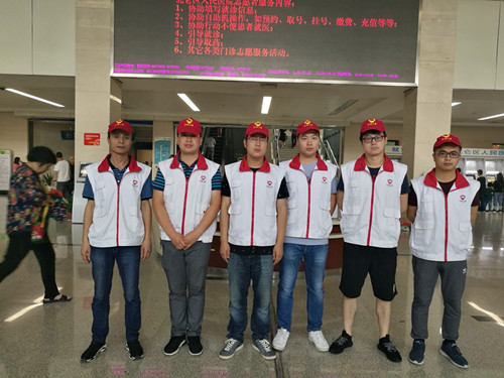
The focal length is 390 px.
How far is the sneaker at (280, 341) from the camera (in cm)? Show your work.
Opposite edges: (284, 328), (276, 350)
Physical size parallel to the image plane ~ 19.2 cm
Apparent size = sqrt((284 - 276)**2 + (350 - 328)**2) = 23 px
Depth = focal length * physical size / apparent size = 390 * 19.2 / 23 = 325.6 cm
